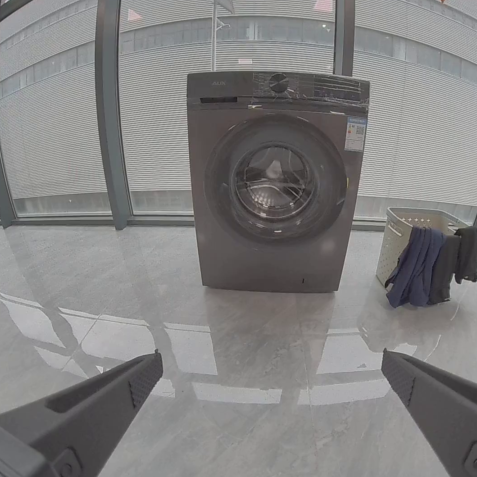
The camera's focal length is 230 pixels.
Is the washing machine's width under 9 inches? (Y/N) N
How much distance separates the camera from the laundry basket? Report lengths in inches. approx. 34.2 inches
